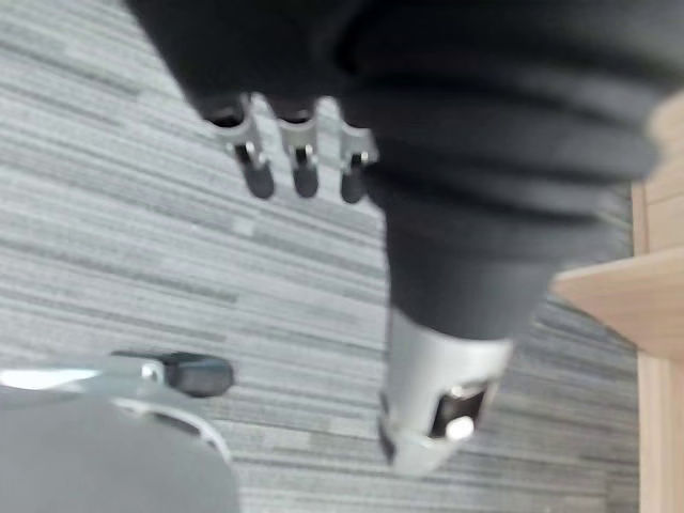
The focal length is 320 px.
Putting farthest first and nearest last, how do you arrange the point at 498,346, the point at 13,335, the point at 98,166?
the point at 98,166 → the point at 13,335 → the point at 498,346

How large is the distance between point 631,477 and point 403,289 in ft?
3.881

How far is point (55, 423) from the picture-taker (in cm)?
14.8

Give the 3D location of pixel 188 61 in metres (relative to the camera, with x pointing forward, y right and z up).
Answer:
(0.068, -0.034, 0.042)

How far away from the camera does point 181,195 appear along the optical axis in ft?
1.945

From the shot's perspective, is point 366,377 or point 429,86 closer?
point 429,86

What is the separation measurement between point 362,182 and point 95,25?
855mm

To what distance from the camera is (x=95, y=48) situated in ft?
1.974

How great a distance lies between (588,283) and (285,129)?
782 mm

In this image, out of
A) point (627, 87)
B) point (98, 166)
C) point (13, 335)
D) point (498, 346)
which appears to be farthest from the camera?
point (98, 166)

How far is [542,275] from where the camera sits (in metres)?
0.062

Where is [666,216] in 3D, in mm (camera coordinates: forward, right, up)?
(906, 899, 132)

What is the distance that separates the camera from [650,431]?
0.820 meters

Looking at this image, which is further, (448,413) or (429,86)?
(448,413)

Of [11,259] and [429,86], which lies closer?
[429,86]

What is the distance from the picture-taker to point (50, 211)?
1.717 feet

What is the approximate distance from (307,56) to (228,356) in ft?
1.907

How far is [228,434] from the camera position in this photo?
538 mm

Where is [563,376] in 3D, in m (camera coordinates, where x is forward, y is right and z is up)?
(0.806, 0.538, -0.285)

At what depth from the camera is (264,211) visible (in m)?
0.637

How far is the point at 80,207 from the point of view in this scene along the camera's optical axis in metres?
0.538

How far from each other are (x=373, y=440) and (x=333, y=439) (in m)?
0.079

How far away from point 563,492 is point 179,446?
2.989 feet
